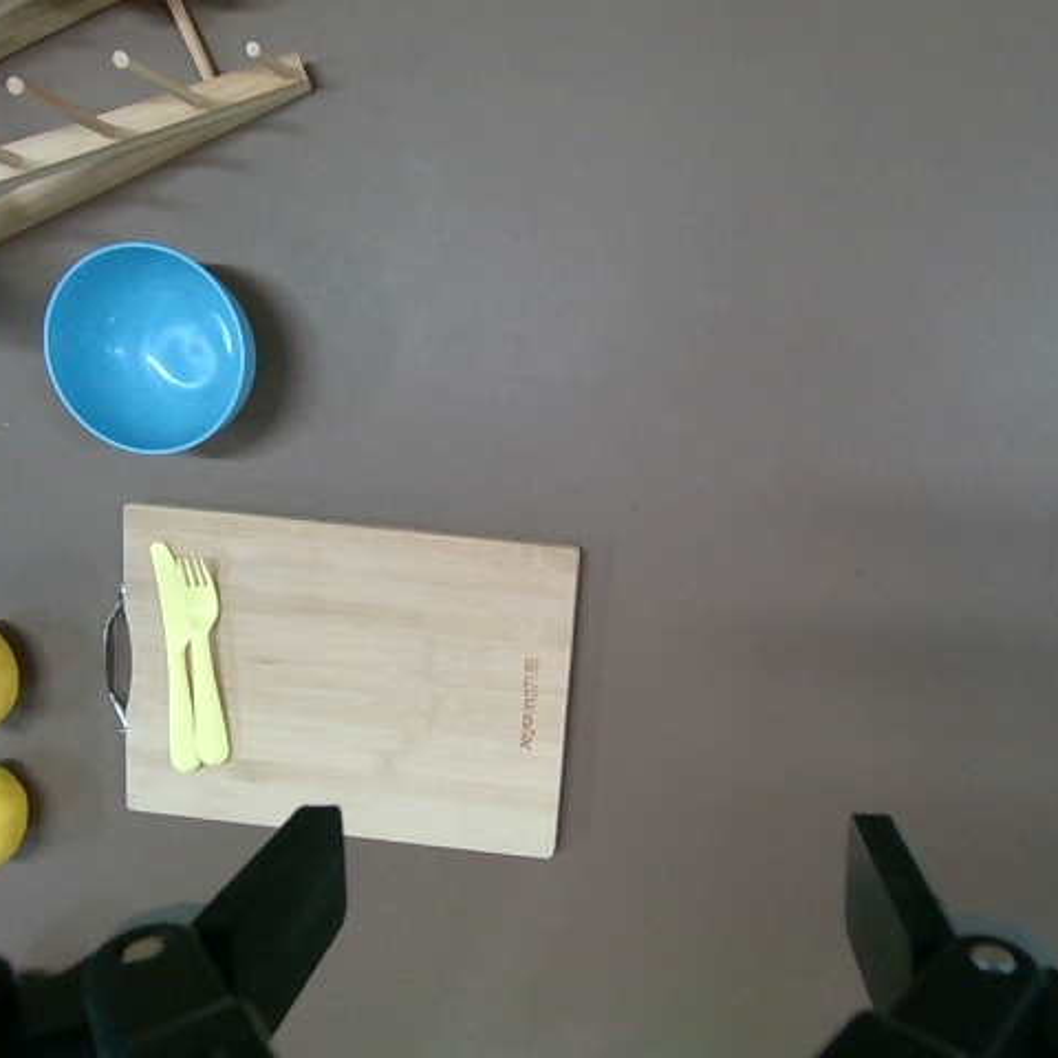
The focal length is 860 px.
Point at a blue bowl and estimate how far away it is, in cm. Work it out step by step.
Location: (150, 351)
Endpoints: (76, 418), (215, 279)
Apparent size = √((215 - 76)² + (418 - 279)²) = 197 px
Actual size ≈ 13.1 cm
Depth = focal length × actual size / apparent size = 860 × 13.1 / 197 = 57.2 cm
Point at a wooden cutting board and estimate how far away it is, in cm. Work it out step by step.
Location: (395, 660)
Endpoints: (134, 660), (566, 703)
Apparent size = √((566 - 134)² + (703 - 660)²) = 434 px
Actual size ≈ 32.4 cm
Depth = focal length × actual size / apparent size = 860 × 32.4 / 434 = 64.2 cm
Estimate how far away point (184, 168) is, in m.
0.584
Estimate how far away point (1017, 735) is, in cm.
62.9
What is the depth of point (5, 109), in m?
0.585
